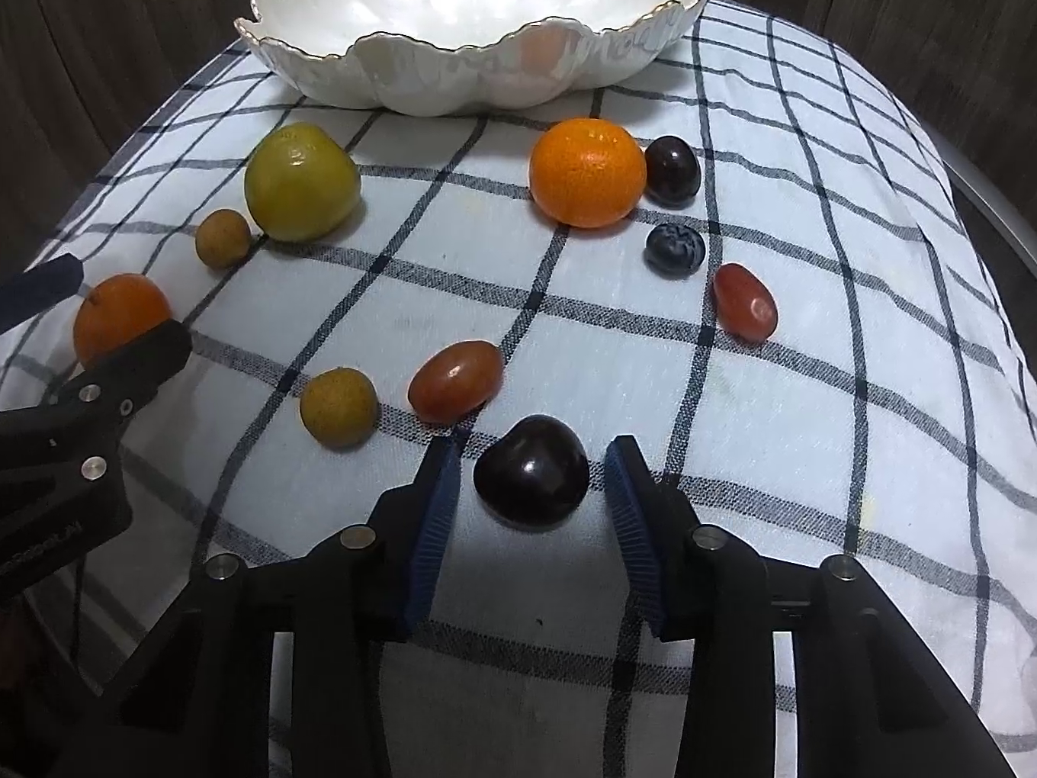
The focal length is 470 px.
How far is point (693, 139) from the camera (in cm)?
21.3
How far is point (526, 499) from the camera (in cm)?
10.5
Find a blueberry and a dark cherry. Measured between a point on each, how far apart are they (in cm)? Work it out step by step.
Blueberry: pixel (675, 249), depth ≈ 15.6 cm
Dark cherry: pixel (531, 472), depth ≈ 10.6 cm
Difference in the image plane ≈ 7.8 cm
Depth difference = 15.6 − 10.6 = 5.0 cm
Total distance = √(difference in the image plane² + depth difference²) = √(7.8² + 5.0²) = 9.3 cm
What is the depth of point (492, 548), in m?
0.113
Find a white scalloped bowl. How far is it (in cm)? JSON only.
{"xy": [465, 64], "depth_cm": 16.1}
